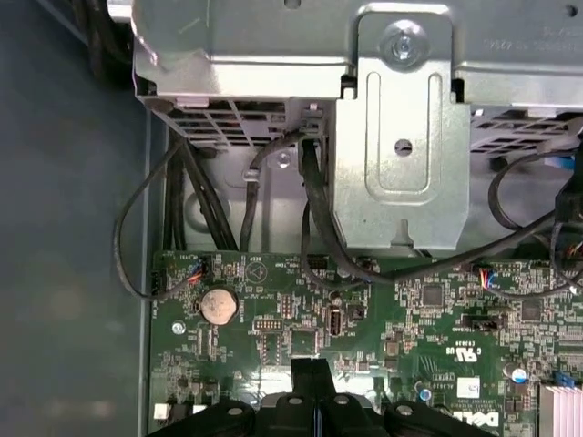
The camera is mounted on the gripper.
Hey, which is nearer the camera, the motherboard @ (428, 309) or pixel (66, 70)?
Pixel (66, 70).

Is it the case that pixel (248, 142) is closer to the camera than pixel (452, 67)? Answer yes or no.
No

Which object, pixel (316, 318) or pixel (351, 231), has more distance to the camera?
Pixel (316, 318), I'd say.

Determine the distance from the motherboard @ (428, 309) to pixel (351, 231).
It comes to 4.4 inches.

